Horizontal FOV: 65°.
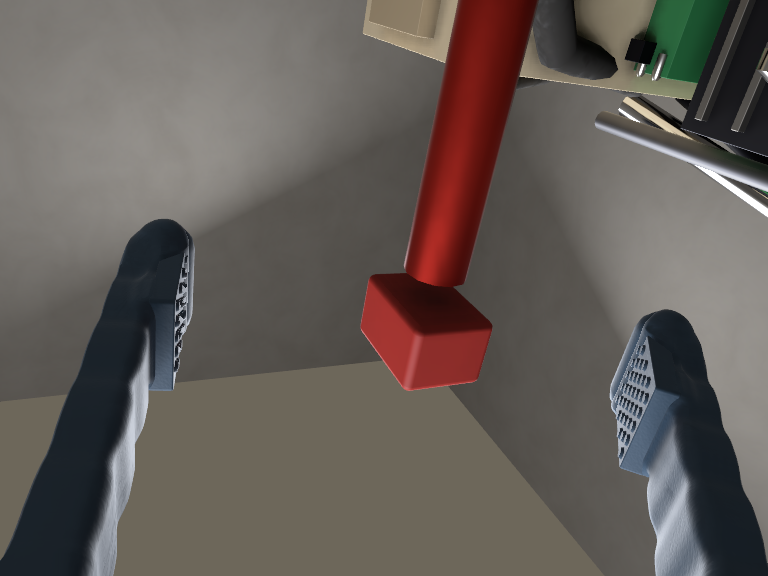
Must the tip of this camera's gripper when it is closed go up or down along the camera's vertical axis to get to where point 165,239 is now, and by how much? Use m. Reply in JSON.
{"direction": "up", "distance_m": 0.020}

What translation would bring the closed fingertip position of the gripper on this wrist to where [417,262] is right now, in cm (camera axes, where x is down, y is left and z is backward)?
(-1.3, 0.0, 3.4)

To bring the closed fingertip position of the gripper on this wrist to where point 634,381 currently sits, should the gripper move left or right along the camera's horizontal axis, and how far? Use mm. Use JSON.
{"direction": "right", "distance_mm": 58}

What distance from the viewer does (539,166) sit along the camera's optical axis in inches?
125.14

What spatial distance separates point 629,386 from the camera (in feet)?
0.528

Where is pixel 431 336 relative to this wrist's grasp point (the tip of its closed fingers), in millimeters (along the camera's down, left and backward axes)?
(4, -3, 38)

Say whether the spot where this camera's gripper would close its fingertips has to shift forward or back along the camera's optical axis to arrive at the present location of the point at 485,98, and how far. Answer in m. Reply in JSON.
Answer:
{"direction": "back", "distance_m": 0.053}

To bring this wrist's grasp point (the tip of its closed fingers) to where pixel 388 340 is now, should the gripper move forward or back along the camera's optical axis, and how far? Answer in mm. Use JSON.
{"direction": "back", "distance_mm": 26}

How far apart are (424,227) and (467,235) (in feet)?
0.033

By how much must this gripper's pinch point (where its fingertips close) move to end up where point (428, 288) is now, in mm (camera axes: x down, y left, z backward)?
(-7, -4, 19)

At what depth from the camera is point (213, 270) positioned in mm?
3385

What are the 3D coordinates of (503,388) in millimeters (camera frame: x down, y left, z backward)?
(590, -702, -3541)

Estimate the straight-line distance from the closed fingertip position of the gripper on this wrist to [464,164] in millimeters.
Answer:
58

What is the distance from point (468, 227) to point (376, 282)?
31 millimetres

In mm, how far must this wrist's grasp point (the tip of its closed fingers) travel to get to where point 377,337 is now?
23

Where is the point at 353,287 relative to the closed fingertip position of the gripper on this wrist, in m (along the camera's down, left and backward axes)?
(-0.010, 0.202, -3.659)

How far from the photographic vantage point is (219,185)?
317.1cm

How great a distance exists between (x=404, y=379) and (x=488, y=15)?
0.265 ft

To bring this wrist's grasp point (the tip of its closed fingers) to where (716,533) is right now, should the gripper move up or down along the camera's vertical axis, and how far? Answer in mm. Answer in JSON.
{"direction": "down", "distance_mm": 34}

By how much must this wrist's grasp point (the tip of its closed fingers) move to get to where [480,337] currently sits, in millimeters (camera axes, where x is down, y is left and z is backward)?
(5, -16, 31)
